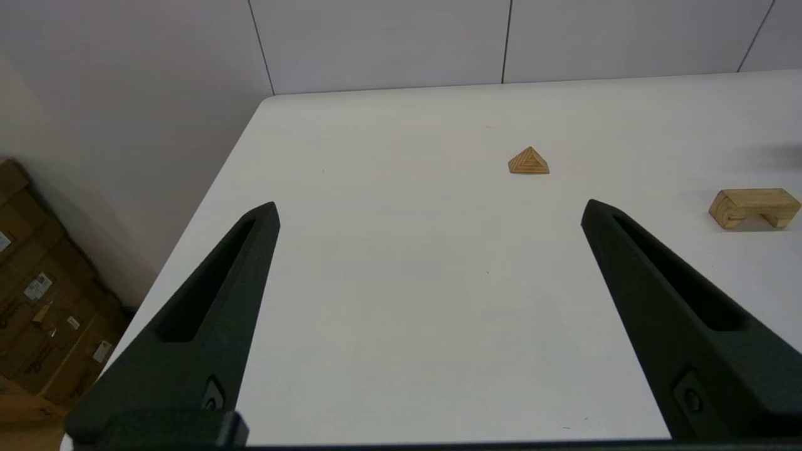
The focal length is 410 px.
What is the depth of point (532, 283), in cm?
36.7
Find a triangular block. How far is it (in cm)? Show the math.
Location: (529, 162)
Edge pixels: (510, 160), (544, 160)
Apparent size = 544 - 510 = 34 px
Physical size ≈ 4.0 cm
Depth = focal length * physical size / apparent size = 410 * 4.0 / 34 = 48.2 cm
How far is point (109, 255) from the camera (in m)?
1.072
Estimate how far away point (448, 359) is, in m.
0.314
